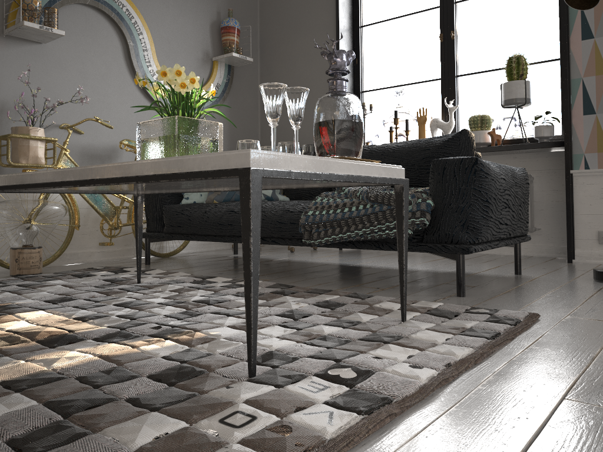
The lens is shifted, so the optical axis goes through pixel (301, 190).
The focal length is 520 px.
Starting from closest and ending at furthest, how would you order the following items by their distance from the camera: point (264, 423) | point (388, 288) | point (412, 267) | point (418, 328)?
1. point (264, 423)
2. point (418, 328)
3. point (388, 288)
4. point (412, 267)

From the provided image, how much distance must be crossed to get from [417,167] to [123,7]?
8.46 feet

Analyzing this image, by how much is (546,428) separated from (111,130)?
358cm

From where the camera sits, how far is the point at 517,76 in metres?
3.59

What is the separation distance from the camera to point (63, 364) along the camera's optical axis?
1.20 metres

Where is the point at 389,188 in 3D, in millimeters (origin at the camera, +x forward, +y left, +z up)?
(2596, -439, 9)

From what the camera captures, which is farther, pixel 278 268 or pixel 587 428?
pixel 278 268

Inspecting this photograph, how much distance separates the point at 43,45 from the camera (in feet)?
11.4

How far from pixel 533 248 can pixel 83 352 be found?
334cm

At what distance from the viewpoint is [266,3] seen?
5.09 meters

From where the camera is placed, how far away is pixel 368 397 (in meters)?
0.98

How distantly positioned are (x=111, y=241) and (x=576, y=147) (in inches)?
126

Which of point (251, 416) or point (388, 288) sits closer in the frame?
point (251, 416)

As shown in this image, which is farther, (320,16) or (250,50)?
(250,50)

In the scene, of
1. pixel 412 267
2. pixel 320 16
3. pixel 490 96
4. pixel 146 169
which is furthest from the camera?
pixel 490 96

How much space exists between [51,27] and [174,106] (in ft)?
6.57

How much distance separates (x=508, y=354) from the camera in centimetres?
133

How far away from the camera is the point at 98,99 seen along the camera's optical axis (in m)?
3.78

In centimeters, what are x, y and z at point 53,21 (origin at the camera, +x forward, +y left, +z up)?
(329, 156, 107)

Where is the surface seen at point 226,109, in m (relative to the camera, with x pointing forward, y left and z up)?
(4.78, 0.69, 0.75)

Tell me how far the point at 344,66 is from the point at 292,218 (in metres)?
1.14

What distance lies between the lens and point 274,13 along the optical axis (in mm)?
5028

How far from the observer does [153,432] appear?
2.70 ft
